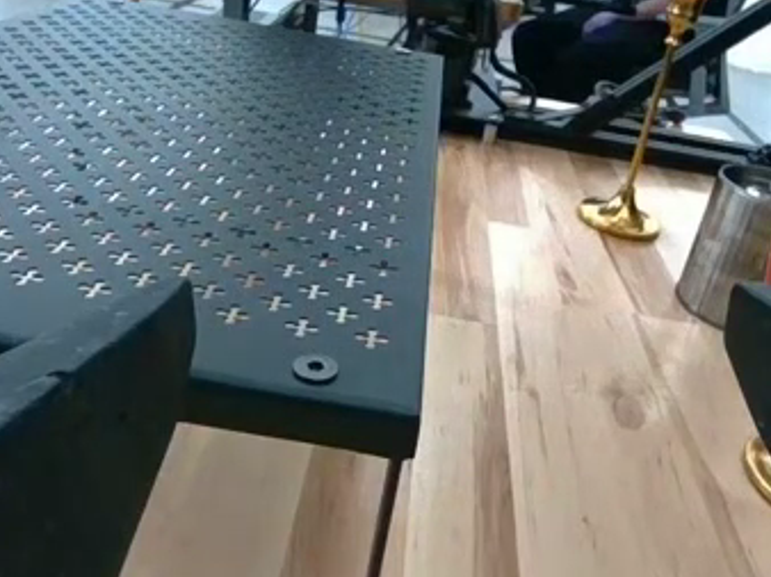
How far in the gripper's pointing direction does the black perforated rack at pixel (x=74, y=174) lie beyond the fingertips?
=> 0.113 m.
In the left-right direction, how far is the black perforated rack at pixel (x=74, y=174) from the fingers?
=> 0.107 m left.
